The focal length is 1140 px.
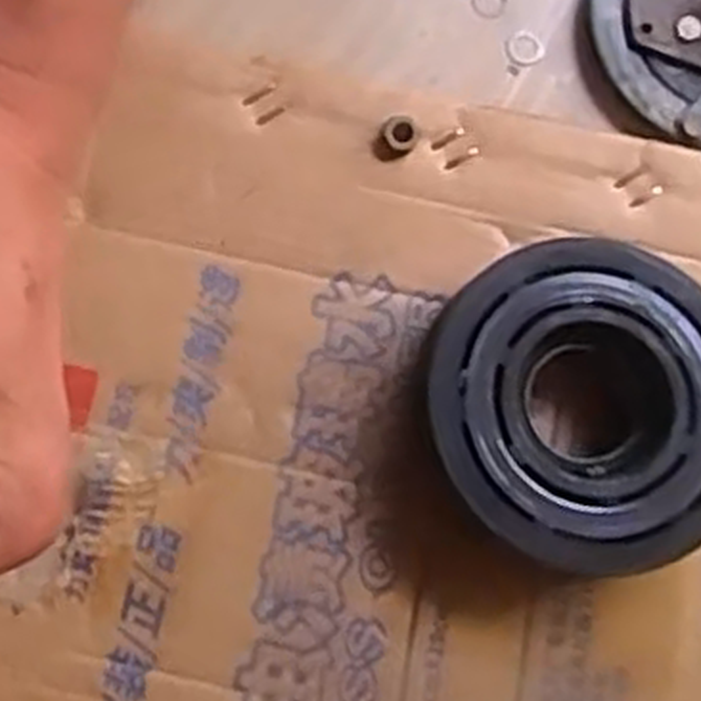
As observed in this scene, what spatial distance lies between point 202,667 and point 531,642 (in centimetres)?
10.7

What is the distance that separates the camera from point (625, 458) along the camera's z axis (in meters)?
0.38

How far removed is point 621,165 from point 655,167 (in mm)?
12

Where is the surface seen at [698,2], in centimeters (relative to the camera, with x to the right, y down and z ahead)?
(13.3, -13.4, 43.8)

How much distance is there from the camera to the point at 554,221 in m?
0.42

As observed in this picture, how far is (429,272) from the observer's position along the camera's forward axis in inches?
16.12

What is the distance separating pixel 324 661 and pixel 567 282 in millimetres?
145

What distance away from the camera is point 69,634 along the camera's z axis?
378 mm

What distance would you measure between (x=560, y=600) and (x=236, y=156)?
7.26 inches

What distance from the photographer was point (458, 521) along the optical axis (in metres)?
0.40

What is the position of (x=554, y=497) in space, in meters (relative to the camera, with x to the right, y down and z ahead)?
(0.061, 0.043, 0.369)

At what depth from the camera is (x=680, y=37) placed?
436mm

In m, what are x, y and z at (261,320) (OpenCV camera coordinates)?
(-0.032, -0.011, 0.401)

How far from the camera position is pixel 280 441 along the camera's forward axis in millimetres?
398

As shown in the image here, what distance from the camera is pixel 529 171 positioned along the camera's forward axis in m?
0.42

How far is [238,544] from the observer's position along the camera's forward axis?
0.39 metres
